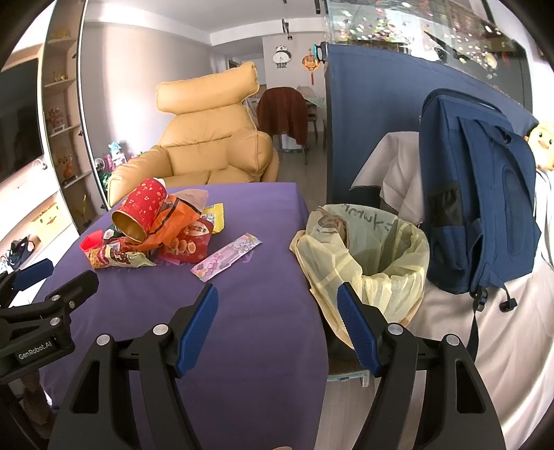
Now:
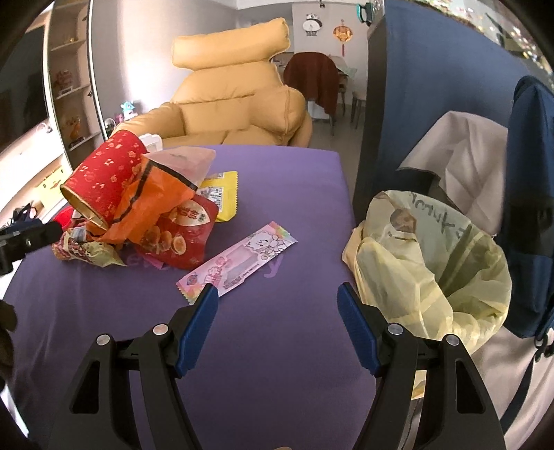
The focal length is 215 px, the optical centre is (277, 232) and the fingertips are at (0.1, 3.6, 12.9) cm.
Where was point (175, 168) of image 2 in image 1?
[190, 202]
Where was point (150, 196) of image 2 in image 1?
[177, 217]
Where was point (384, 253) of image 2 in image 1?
[313, 241]
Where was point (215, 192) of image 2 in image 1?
[210, 216]
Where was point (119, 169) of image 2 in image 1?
[152, 203]
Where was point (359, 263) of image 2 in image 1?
[299, 249]
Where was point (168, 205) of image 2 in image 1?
[186, 223]
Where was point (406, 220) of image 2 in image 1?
[329, 220]
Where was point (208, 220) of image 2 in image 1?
[208, 232]
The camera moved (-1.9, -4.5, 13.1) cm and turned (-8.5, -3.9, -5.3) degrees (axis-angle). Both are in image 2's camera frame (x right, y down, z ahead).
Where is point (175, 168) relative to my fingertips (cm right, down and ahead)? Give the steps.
In image 1: (190, 202)
Lens distortion: significant, but it mostly cancels in the depth
With the camera's turn undone = (190, 202) rotated by (8.5, 3.9, 5.3) degrees = (209, 162)
Shift in x = 209 - 175 = 34 px
Pixels from centre = 209 - 277 = -68 px
Depth = (focal length * move right - pixels from centre * move ahead) / shift = (215 * (-1.9) - (-68) * 13.1) / 34 = (-408.5 - (-890.8)) / 34 = 482.3 / 34 = 14.2 cm
Right of the camera ≈ -7.6 cm
Down from the camera ≈ -4.8 cm
From the fingertips = (right, down, depth) - fingertips = (-7.6, -4.8, 14.2) - (0.1, 3.6, 12.9) = (-7.7, -8.4, 1.3) cm
Is that point where the fingertips would close? no
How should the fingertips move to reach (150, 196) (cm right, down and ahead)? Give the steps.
In image 1: (177, 217)
Lens distortion: too large to triangulate
Estimated depth ≈ 13.7 cm
Right of the camera ≈ -9.4 cm
Down from the camera ≈ -2.7 cm
From the fingertips = (right, down, depth) - fingertips = (-9.4, -2.7, 13.7) - (0.1, 3.6, 12.9) = (-9.5, -6.3, 0.8) cm
Is that point where the fingertips would close? no
